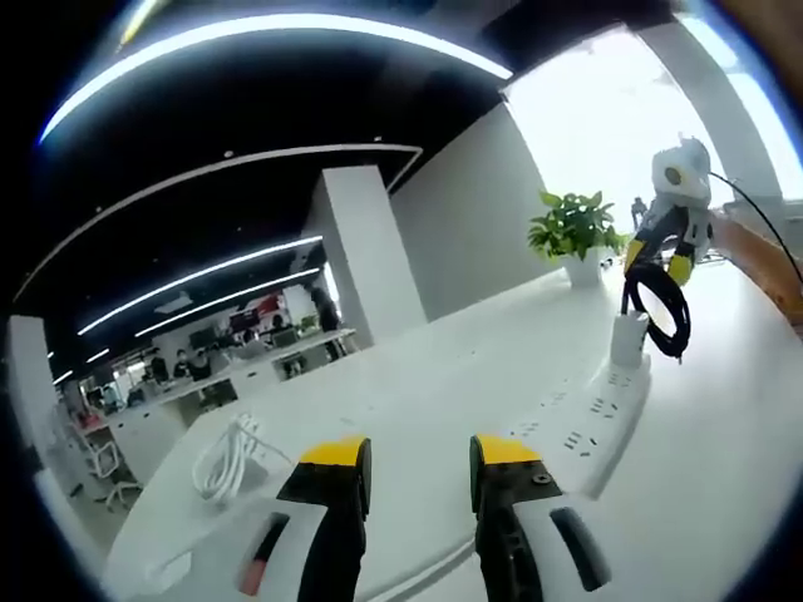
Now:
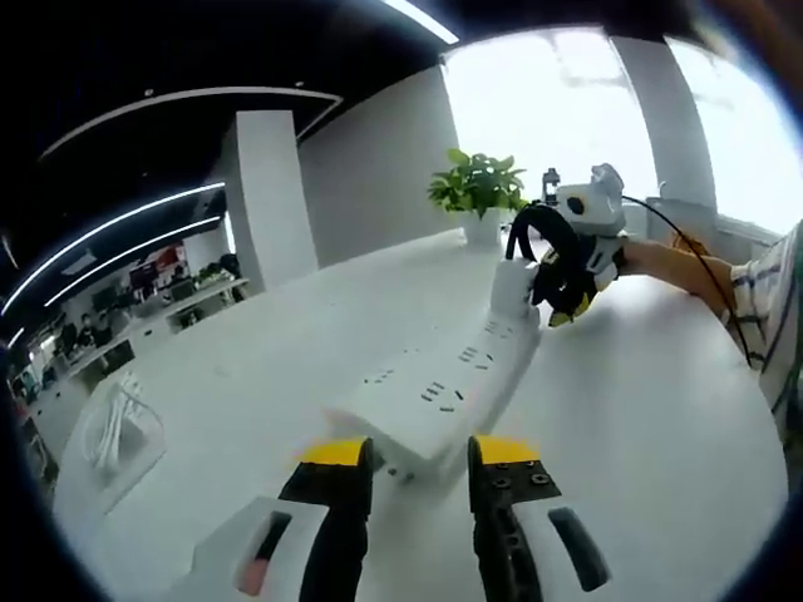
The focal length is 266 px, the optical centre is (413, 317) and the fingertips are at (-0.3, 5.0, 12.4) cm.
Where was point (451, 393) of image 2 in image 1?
[587, 440]
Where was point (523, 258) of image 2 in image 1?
[636, 311]
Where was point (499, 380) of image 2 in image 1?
[623, 426]
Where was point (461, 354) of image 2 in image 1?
[592, 406]
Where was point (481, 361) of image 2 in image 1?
[608, 411]
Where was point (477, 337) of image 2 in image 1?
[603, 389]
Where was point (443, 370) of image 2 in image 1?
[579, 421]
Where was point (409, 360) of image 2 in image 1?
[548, 413]
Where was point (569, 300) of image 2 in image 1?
[677, 346]
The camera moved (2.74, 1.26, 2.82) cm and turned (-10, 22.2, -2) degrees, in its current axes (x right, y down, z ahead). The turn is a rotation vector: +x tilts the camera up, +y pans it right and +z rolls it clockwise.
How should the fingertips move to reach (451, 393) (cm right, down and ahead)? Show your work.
In image 1: (587, 440)
Lens distortion: too large to triangulate
Estimated depth ~ 13.9 cm
Right of the camera = (x - centre x) * depth / focal length = (451 - 413) * 13.9 / 266 = 2.0 cm
Down from the camera = (y - centre y) * depth / focal length = (393 - 317) * 13.9 / 266 = 4.0 cm
Offset = (right, down, depth) - fingertips = (2.0, 4.0, 13.9) - (-0.3, 5.0, 12.4) = (2.3, -1.0, 1.5) cm
Between the fingers? maybe
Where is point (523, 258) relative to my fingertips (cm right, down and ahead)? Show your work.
In image 1: (636, 311)
Lens distortion: too large to triangulate
Estimated depth ~ 22.0 cm
Right of the camera ~ 9.9 cm
Down from the camera ~ -5.2 cm
Offset = (right, down, depth) - fingertips = (9.9, -5.2, 22.0) - (-0.3, 5.0, 12.4) = (10.2, -10.2, 9.6) cm
Between the fingers? no
